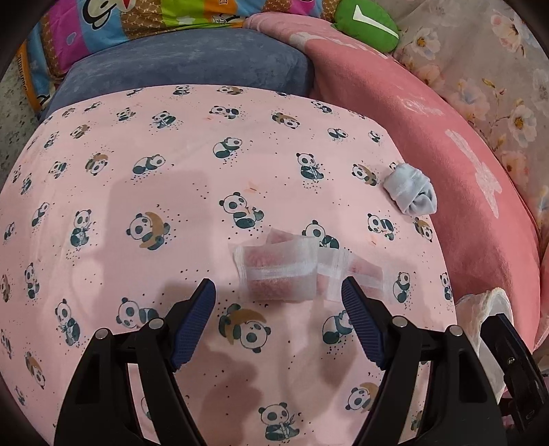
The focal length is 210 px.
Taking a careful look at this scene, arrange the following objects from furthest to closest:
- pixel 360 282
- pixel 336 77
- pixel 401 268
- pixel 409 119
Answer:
pixel 336 77
pixel 409 119
pixel 401 268
pixel 360 282

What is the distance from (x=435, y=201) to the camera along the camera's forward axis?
18.6 centimetres

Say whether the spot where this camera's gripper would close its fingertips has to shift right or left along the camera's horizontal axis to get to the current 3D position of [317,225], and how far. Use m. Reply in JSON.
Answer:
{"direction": "right", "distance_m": 0.033}

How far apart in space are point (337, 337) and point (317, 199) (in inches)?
4.69

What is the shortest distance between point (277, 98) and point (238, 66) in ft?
0.806

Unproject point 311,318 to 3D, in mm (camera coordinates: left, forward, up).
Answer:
(-23, 140, -67)

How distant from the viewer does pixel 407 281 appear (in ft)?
0.572

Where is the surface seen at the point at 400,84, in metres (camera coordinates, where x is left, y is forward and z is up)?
(-0.313, 0.389, 0.363)

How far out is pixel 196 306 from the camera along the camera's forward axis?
8.9cm

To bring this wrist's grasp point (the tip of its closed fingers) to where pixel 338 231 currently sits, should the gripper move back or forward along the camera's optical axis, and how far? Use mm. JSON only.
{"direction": "forward", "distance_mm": 50}

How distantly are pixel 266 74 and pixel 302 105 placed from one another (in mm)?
279

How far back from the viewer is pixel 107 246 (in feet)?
0.403

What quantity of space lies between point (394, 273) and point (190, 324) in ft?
0.573

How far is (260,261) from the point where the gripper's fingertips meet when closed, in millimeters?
17

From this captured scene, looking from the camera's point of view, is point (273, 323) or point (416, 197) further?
point (416, 197)

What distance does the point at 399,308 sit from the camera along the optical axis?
0.159 m

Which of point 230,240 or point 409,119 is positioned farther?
point 409,119

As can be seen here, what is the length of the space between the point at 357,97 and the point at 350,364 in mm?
488

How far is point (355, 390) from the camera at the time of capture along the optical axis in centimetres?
11.8

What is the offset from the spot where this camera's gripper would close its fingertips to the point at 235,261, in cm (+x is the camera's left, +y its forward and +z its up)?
(3.1, 1.6, 0.9)

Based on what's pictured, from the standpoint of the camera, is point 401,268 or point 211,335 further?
point 401,268

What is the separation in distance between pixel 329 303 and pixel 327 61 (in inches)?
21.63

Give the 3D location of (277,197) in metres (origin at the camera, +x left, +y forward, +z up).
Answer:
(0.001, 0.181, 0.024)

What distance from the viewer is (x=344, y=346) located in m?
0.135

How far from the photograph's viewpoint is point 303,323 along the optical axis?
13.7 centimetres

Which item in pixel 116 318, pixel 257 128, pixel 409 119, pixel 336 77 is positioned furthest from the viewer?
pixel 336 77

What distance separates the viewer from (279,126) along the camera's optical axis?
22.8 cm
